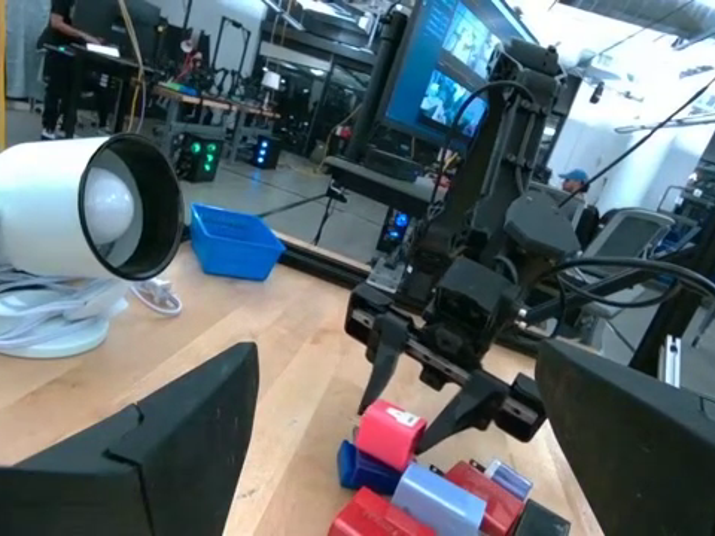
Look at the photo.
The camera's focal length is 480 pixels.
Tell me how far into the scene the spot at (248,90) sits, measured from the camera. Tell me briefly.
Somewhere near 452.1cm.

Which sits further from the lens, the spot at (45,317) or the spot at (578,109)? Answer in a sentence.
The spot at (578,109) lies farther out.

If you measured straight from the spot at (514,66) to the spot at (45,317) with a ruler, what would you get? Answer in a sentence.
They're about 52.0cm apart.

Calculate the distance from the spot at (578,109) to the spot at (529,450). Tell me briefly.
approx 457.6cm

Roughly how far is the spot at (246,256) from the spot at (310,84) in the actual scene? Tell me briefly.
About 433.8cm.

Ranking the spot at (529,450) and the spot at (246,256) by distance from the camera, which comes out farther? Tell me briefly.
The spot at (246,256), I'd say.

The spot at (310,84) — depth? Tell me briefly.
Depth: 461.4cm.

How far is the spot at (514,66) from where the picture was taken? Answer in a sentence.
The camera is 53.4cm from the spot at (514,66).

